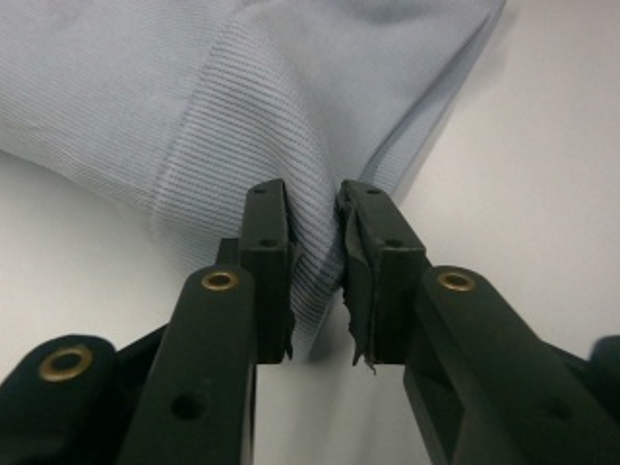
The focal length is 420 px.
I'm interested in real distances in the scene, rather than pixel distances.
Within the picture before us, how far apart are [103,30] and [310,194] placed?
0.09 m

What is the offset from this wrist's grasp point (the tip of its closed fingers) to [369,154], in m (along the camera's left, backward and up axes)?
(-0.016, -0.023, 0.027)

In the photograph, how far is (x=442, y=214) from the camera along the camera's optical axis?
14.6 cm

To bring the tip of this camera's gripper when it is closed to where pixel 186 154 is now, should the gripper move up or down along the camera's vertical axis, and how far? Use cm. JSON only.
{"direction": "up", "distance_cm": 2.2}

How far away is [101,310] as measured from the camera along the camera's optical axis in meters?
0.15

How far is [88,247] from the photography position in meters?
0.16

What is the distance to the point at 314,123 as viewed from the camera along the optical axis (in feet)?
0.36

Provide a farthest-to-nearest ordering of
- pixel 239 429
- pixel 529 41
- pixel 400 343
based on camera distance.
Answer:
1. pixel 529 41
2. pixel 400 343
3. pixel 239 429

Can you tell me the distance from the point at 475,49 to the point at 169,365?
0.564 ft

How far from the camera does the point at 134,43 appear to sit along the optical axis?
0.401 feet

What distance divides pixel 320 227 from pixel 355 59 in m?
0.08

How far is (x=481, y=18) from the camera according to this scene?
0.579 ft

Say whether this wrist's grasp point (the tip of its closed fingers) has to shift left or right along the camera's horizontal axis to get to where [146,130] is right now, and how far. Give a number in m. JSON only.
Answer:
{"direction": "left", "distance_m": 0.046}

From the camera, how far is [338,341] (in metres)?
0.13

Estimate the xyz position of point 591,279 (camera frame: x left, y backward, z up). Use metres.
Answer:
(-0.086, -0.133, -0.014)

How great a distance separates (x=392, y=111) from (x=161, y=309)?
10.3 cm

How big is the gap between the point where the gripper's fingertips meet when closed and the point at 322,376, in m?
0.04

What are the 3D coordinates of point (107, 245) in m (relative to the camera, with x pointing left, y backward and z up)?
(0.079, -0.160, -0.005)

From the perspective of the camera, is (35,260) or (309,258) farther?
(35,260)

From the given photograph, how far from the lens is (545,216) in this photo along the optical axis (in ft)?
0.47

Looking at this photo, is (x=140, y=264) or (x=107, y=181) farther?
(x=140, y=264)

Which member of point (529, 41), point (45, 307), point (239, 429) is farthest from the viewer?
point (529, 41)

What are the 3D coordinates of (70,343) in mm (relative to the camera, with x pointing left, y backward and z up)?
(35, -59, -16)

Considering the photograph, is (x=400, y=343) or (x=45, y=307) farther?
(x=45, y=307)

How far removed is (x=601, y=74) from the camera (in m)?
0.17

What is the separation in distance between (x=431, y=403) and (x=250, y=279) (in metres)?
0.04
